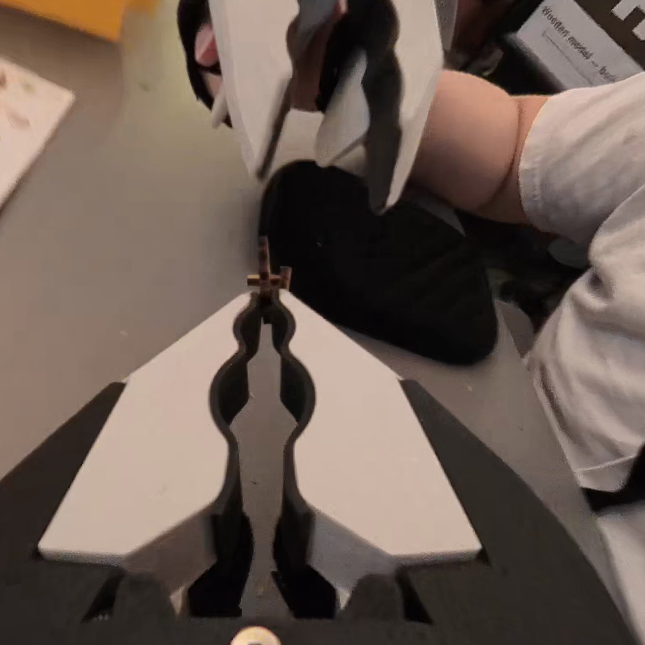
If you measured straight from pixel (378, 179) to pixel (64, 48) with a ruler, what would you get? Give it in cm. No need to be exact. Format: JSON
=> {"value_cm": 26}
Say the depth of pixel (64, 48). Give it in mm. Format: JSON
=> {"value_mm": 277}
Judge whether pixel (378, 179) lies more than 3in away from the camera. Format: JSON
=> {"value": true}
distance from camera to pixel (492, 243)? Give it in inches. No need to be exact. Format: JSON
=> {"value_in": 26}
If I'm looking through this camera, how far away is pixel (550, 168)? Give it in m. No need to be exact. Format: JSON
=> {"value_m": 0.39}
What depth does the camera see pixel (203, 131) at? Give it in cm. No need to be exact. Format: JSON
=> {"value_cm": 31}
